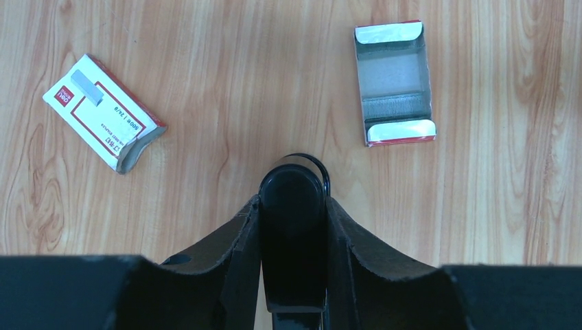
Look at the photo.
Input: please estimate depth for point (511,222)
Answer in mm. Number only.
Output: 169
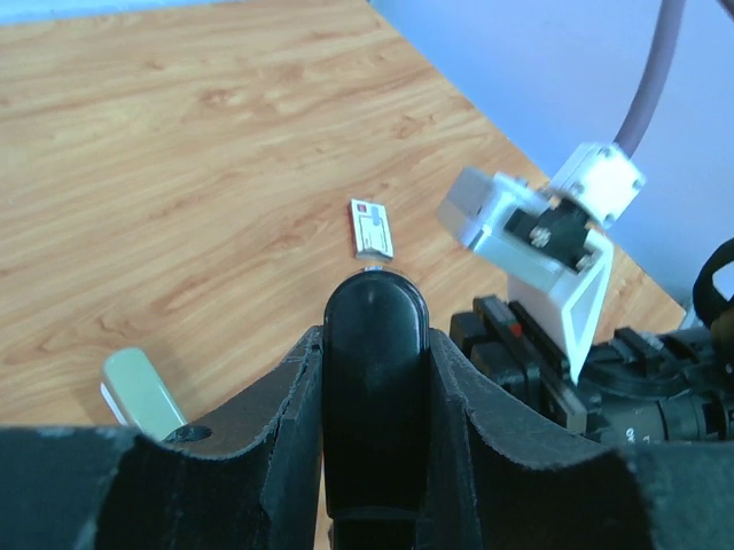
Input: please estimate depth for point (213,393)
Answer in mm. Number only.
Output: 376
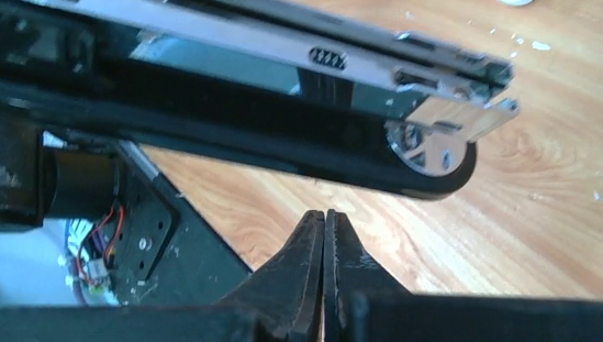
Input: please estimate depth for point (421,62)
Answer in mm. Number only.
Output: 109
